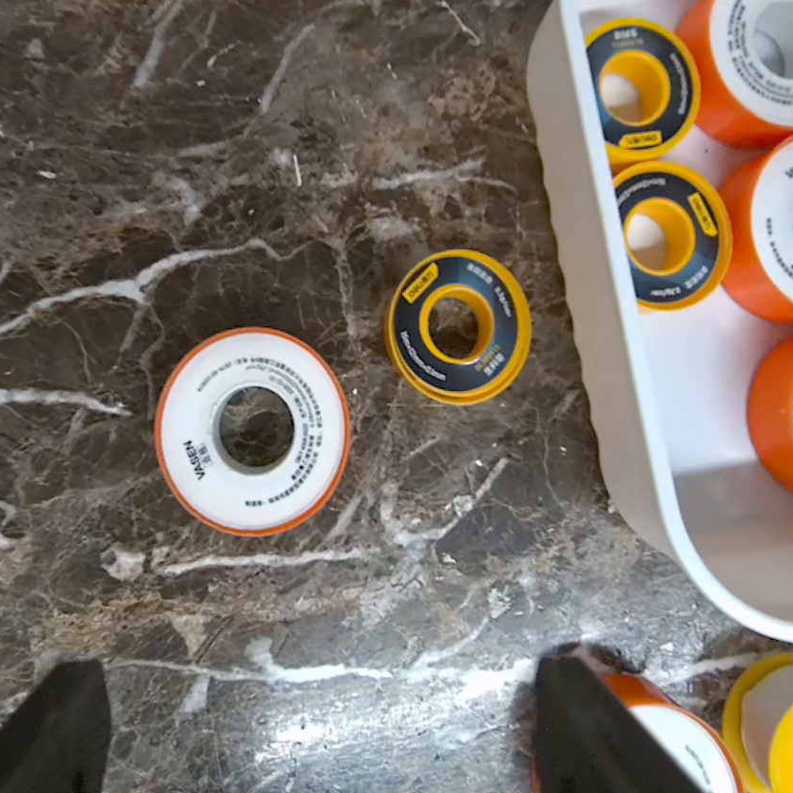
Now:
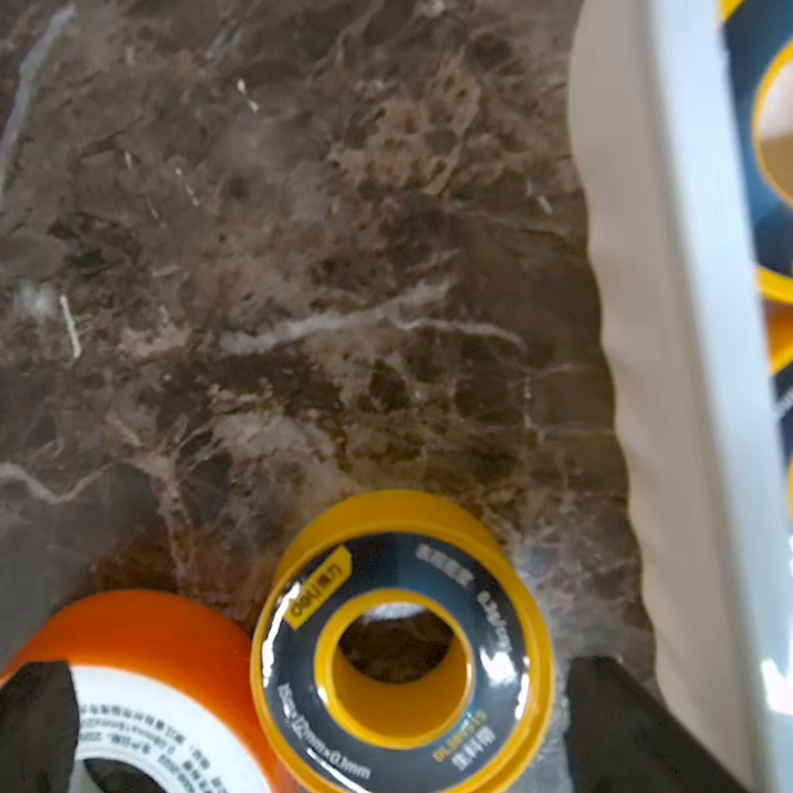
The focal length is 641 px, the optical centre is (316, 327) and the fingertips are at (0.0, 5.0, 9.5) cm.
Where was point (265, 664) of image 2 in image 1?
[395, 321]
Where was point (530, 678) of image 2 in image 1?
[519, 328]
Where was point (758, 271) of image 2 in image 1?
[605, 142]
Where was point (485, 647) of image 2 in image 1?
[499, 313]
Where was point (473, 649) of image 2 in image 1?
[494, 315]
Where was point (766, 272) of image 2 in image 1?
[608, 143]
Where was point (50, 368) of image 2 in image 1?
[284, 190]
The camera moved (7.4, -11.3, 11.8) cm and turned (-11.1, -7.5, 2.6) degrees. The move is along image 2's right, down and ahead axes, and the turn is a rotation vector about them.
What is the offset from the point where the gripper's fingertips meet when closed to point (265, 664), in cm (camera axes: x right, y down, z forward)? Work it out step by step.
In image 1: (395, 321)
Lens distortion: small
Without the rotation = (395, 321) rotated by (11.1, 7.5, -2.6) degrees = (482, 187)
Shift in y = 187 - 664 = -477 px
Pixels from centre = 187 - 327 = -140 px
Depth = (focal length * move down - pixels from centre * move ahead) / shift = (641 * (-11.3) - (-140) * 11.8) / (-477) = (-7243.3 - (-1652)) / (-477) = -5591.3 / (-477) = 11.7 cm
Right of the camera ~ -0.9 cm
Down from the camera ~ 5.8 cm
Offset = (right, down, depth) - fingertips = (-0.9, 5.8, 11.7) - (0.0, 5.0, 9.5) = (-0.9, 0.8, 2.2) cm
If I closed now, would that point be between the fingertips? no
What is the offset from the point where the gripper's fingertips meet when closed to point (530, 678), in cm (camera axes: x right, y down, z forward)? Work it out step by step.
In image 1: (519, 328)
Lens distortion: small
Without the rotation = (519, 328) rotated by (11.1, 7.5, -2.6) degrees = (618, 187)
Shift in y = 187 - 678 = -491 px
Pixels from centre = 187 - 327 = -140 px
Depth = (focal length * move down - pixels from centre * move ahead) / shift = (641 * (-11.3) - (-140) * 11.8) / (-491) = (-7243.3 - (-1652)) / (-491) = -5591.3 / (-491) = 11.4 cm
Right of the camera ~ 3.8 cm
Down from the camera ~ 5.9 cm
Offset = (right, down, depth) - fingertips = (3.8, 5.9, 11.4) - (0.0, 5.0, 9.5) = (3.8, 0.9, 1.9) cm
If I closed now, would that point be between the fingertips? maybe
